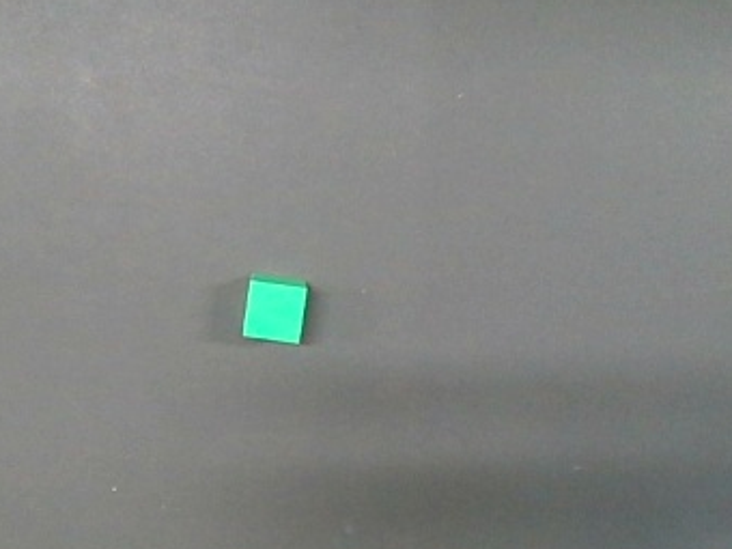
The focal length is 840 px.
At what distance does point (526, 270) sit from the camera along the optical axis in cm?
55.5

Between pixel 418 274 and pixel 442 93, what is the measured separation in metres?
0.114

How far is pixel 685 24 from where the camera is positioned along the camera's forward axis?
551mm

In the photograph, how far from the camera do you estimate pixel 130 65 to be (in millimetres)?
512

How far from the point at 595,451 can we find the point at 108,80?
1.307ft

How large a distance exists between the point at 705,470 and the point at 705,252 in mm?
147

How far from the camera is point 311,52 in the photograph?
52.4 centimetres

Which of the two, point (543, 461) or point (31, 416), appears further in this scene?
point (543, 461)

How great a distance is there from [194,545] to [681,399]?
0.339 meters

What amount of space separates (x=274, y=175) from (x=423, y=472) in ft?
0.719

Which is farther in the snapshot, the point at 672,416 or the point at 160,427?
the point at 672,416

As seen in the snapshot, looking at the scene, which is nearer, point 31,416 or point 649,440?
point 31,416

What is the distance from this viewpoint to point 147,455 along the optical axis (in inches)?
21.15

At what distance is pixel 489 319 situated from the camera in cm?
55.5

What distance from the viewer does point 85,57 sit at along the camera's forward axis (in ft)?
1.667

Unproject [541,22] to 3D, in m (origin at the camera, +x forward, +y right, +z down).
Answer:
(0.540, 0.107, -0.156)

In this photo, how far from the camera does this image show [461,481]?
22.20 inches

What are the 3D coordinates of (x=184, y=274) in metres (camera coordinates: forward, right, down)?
(0.529, -0.118, 0.000)

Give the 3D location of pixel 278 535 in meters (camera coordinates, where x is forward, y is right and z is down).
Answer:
(0.553, -0.059, 0.176)

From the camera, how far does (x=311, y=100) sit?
52.7cm

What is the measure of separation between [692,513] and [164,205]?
1.341ft
